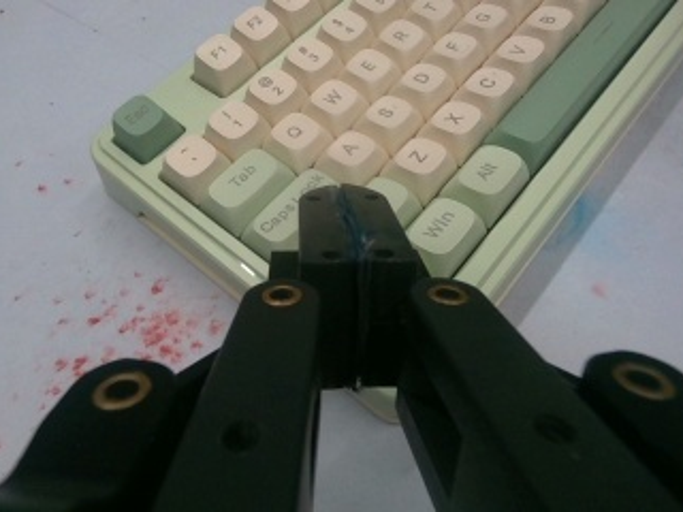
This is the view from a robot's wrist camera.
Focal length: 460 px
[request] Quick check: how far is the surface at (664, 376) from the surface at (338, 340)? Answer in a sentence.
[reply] The distance separating the surface at (664, 376) and the surface at (338, 340) is roughly 0.050 m.
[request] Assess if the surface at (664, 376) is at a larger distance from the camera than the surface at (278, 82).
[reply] no
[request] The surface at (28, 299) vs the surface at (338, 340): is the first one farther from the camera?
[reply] yes
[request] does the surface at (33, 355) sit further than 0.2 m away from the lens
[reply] no
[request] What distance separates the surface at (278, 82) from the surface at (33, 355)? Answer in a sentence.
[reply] In the real scene, the surface at (278, 82) and the surface at (33, 355) are separated by 0.126 m, point to point.
